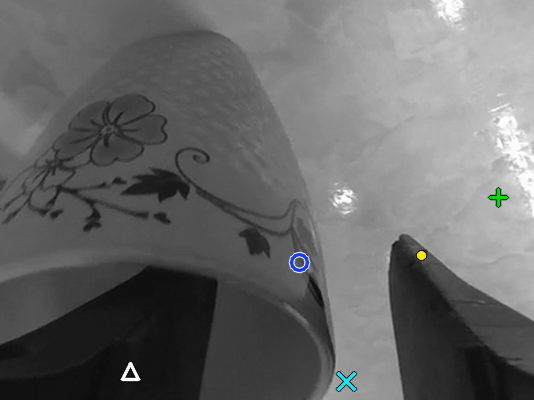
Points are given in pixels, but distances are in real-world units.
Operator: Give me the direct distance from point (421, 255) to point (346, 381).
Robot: Approx. 22.3 cm
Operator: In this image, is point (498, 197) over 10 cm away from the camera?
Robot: Yes
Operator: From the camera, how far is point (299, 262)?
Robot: Approx. 11.1 cm
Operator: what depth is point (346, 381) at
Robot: Approx. 32.9 cm
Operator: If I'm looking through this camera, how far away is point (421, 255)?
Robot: Approx. 12.6 cm
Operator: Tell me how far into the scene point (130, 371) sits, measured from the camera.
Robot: Approx. 7.8 cm
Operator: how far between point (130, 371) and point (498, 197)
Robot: Approx. 18.8 cm
